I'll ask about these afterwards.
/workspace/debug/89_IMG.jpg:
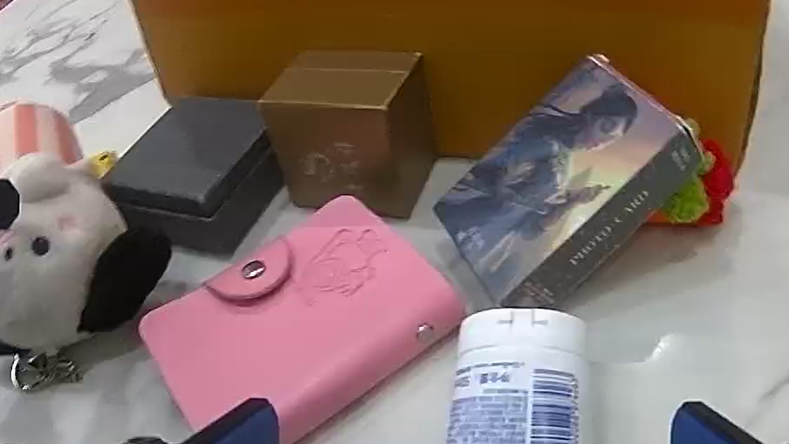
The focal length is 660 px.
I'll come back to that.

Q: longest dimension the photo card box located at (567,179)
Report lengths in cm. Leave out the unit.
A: 8.7
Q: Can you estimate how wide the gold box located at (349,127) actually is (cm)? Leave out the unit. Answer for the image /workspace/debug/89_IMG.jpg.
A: 7.1
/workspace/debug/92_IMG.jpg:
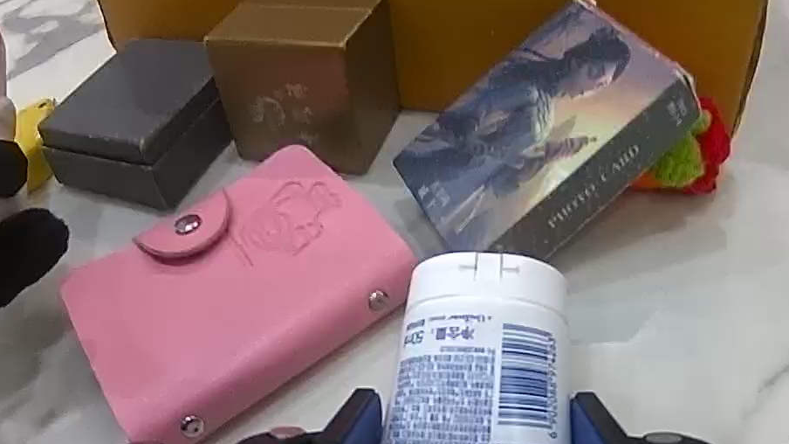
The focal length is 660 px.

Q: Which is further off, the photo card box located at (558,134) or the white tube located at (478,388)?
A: photo card box
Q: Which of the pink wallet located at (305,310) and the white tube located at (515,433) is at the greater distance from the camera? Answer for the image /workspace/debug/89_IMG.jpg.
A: pink wallet
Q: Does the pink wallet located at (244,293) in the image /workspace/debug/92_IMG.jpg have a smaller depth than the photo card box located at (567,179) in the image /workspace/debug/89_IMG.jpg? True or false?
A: True.
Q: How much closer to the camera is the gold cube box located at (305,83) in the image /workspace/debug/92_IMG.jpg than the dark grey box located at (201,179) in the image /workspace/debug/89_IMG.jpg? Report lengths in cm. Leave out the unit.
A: 4.2
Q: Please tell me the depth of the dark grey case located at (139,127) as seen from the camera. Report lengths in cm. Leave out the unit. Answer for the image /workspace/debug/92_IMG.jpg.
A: 22.0
